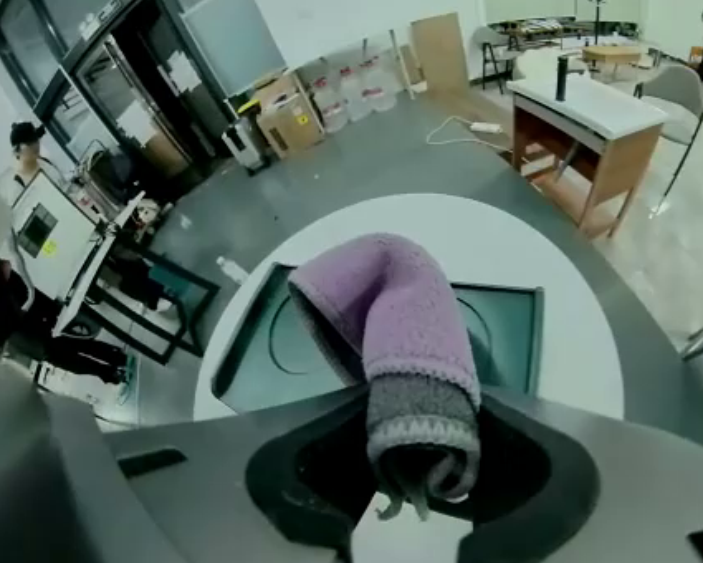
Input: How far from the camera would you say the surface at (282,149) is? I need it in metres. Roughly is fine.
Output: About 2.3 m.
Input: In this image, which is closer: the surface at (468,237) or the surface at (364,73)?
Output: The surface at (468,237).
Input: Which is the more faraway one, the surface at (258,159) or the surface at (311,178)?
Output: The surface at (258,159).
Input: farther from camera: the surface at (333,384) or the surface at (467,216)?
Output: The surface at (467,216).
